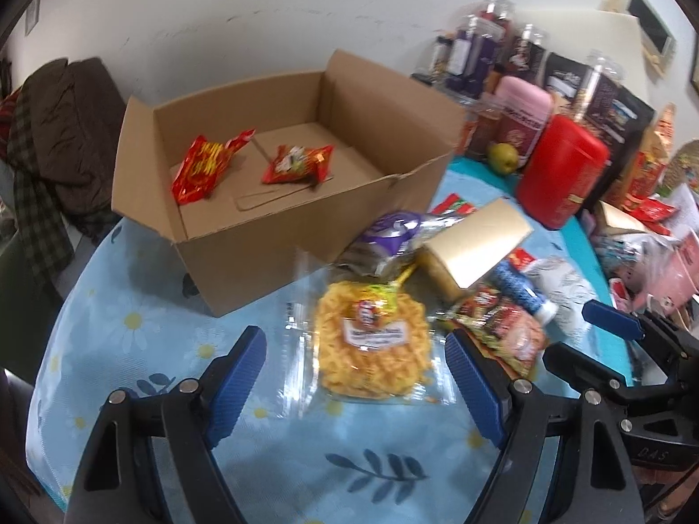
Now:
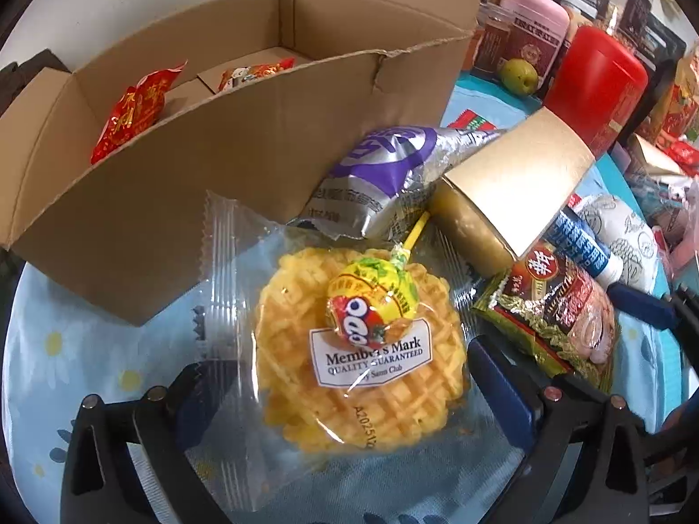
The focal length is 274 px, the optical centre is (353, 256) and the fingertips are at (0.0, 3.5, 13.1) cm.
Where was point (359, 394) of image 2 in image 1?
[366, 353]
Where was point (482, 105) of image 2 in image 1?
[467, 187]
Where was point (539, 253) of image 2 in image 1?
[483, 293]
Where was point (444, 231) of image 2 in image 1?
[423, 276]
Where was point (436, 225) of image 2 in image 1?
[420, 272]
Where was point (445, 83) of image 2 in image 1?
[434, 183]
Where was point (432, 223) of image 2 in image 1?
[417, 271]
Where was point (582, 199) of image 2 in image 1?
[535, 260]
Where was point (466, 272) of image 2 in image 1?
[435, 301]
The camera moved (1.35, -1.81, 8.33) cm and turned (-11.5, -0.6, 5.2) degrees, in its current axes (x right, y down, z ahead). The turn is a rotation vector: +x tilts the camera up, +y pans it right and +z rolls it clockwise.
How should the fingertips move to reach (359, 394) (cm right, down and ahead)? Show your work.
Match in image 1: (366, 353)
Lens distortion: small
Without the rotation = (366, 353) rotated by (11.5, 0.6, -5.2) degrees = (374, 293)
Parallax in y = 293 − 394 = -101 px
Pixels from centre = 293 − 256 = 37 px
Depth = (focal length × move down − pixels from centre × move ahead) / parallax = (274 × (-1.81) − 37 × 8.33) / (-101) = (-495.94 − 308.21) / (-101) = -804.15 / (-101) = 8.0 cm
Right of the camera ≈ 0.2 cm
Down from the camera ≈ 4.4 cm
Offset = (right, down, depth) − fingertips = (0.2, 4.4, 8.0) − (0.0, 3.5, 13.1) = (0.2, 0.9, -5.1) cm
If I closed now, would that point be between the fingertips? no
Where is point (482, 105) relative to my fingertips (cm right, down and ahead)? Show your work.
Match in image 1: (467, 187)
Lens distortion: too large to triangulate
Depth ≈ 22.1 cm
Right of the camera ≈ 13.0 cm
Down from the camera ≈ -15.1 cm
Offset = (right, down, depth) − fingertips = (13.0, -15.1, 22.1) − (0.0, 3.5, 13.1) = (13.0, -18.6, 9.0) cm
If I closed now, would that point be between the fingertips? no
